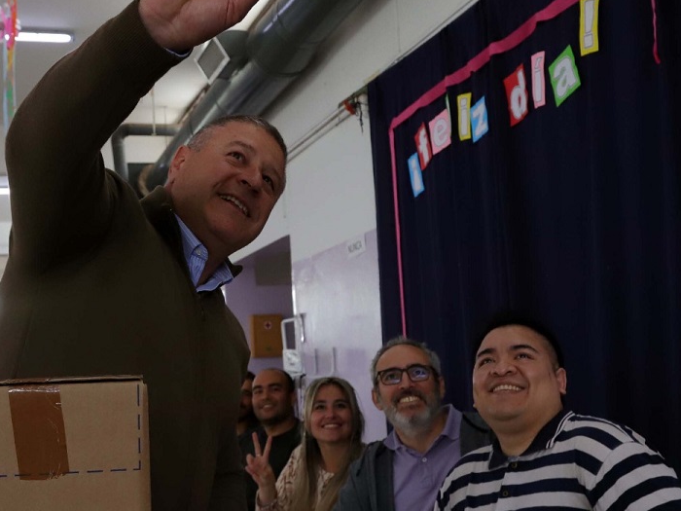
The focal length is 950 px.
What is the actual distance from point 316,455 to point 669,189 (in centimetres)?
192

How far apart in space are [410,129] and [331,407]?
4.46 ft

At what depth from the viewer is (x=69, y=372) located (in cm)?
115

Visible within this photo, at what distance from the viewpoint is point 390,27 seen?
4.84 m

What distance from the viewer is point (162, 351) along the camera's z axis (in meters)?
1.22

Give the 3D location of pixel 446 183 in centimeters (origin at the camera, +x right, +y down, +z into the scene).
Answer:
(44, -30, 398)

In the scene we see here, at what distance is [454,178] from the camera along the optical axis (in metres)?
3.87

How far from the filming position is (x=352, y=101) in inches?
206

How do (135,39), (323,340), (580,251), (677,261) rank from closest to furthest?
(135,39)
(677,261)
(580,251)
(323,340)

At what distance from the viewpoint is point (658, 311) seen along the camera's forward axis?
2.69m

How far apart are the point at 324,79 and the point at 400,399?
3.09 metres

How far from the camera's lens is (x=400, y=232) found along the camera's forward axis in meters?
4.51

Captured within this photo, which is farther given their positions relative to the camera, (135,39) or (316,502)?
(316,502)

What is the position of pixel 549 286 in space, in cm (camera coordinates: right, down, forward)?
(72, 11, 325)

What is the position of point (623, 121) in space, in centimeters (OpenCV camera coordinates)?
(85, -40, 282)

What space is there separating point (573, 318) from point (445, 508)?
103 centimetres

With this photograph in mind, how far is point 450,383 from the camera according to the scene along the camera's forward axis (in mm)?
3941

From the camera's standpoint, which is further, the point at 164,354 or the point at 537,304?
the point at 537,304

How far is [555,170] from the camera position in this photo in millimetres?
3197

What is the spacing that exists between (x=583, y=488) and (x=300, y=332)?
4639mm

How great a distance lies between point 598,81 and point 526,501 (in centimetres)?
145

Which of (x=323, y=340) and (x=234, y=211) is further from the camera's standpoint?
(x=323, y=340)

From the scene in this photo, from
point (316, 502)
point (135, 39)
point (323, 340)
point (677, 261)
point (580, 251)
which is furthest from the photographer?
point (323, 340)
